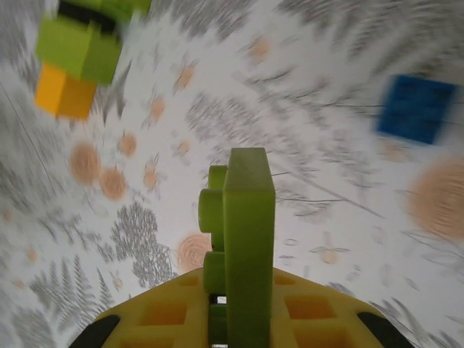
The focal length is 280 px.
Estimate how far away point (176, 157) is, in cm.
22.9
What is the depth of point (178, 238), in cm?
23.1
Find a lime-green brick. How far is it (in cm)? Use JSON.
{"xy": [246, 239], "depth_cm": 5.6}
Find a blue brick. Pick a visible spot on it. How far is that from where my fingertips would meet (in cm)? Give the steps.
Where the fingertips would meet: pixel (237, 281), depth: about 9.3 cm
Blue brick: pixel (419, 109), depth: about 14.4 cm
Forward = object depth - fingertip depth = 14.4 - 9.3 = 5.1 cm
Right of the fingertips: about 9.4 cm
Down from the fingertips: about -6.9 cm
Distance = sqrt(forward^2 + right^2 + down^2) = sqrt(5.1^2 + 9.4^2 + (-6.9)^2) = 12.7 cm
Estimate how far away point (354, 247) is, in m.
0.179
